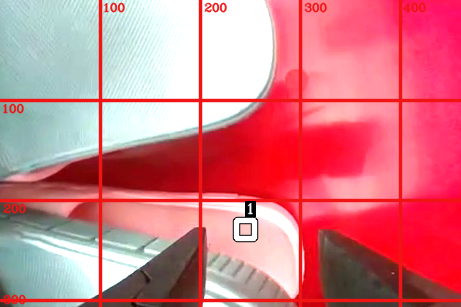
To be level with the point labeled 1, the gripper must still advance 8 cm.
